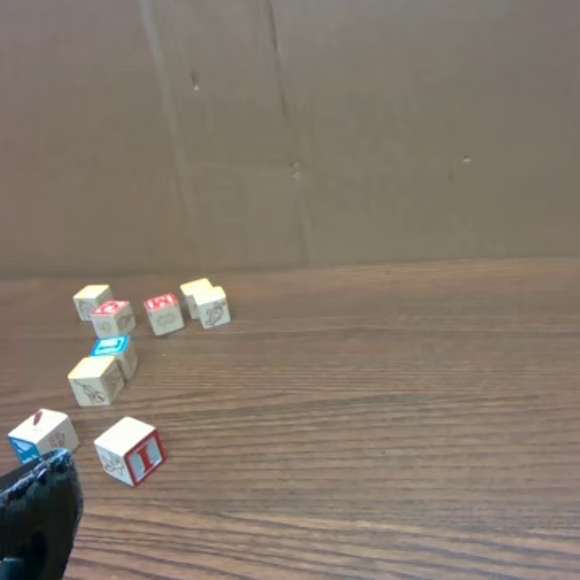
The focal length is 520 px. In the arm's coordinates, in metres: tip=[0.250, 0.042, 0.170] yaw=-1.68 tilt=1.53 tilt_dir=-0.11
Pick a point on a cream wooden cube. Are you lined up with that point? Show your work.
Cream wooden cube: pixel (95, 381)
Spot straight below the gripper: below the image
Error right in the image ≈ -0.214 m
Error up in the image ≈ 0.279 m
Image right, in the arm's axes = (cos(yaw), sin(yaw)) = (cos(-1.68), sin(-1.68)) = (-0.109, -0.994)
Image up, in the arm's axes = (-sin(yaw), cos(yaw)) = (0.994, -0.109)
Move = error right × image right + error up × image up = -0.214 × (-0.109, -0.994) + 0.279 × (0.994, -0.109) = (0.301, 0.182) m
New position = tip + move = (0.250, 0.042) + (0.301, 0.182) = (0.551, 0.224) m
Distance to move = √(0.301² + 0.182²) = 0.352 m
Lined up (within 0.02 m)? 0.352 ≥ 0.02, so no
